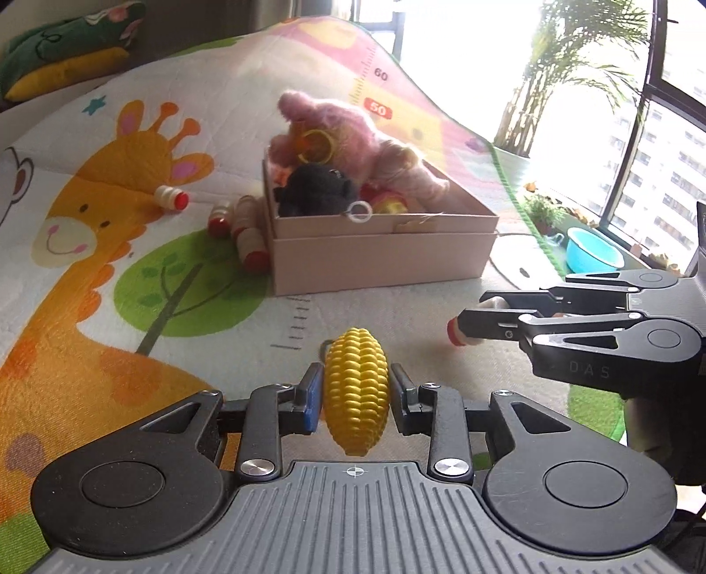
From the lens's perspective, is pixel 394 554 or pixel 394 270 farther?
pixel 394 270

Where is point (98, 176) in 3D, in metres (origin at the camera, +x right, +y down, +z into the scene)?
(-0.356, -0.159, 0.337)

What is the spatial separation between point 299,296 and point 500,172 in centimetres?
48.2

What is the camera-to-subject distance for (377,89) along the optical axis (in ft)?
1.792

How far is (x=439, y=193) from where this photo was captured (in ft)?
1.041

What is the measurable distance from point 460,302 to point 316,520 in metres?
0.256

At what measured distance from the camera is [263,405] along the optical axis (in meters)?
0.087

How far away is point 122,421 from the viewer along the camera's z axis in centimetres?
15.0

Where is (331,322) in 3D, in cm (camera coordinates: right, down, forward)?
(-1.7, 2.4, 24.5)

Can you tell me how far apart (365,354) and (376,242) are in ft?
0.437

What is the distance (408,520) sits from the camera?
0.152 ft

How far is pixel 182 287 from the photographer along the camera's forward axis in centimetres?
25.0

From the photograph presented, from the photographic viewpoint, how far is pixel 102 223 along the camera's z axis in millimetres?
320

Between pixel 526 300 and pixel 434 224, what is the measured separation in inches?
3.95

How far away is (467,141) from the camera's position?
59.2 cm

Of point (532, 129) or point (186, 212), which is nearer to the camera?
point (186, 212)

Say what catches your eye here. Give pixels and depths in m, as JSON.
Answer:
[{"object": "cartoon giraffe play mat", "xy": [110, 230], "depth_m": 0.312}, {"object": "pink plush doll", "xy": [353, 137], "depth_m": 0.260}, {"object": "blue basin", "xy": [591, 256], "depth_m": 1.373}, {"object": "black plush", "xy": [316, 190], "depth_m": 0.231}, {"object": "yellow toy corn cob", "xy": [356, 389], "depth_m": 0.122}, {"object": "pink cardboard box", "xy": [380, 252], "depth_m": 0.260}]

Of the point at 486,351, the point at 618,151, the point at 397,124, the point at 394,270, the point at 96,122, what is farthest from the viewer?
the point at 618,151
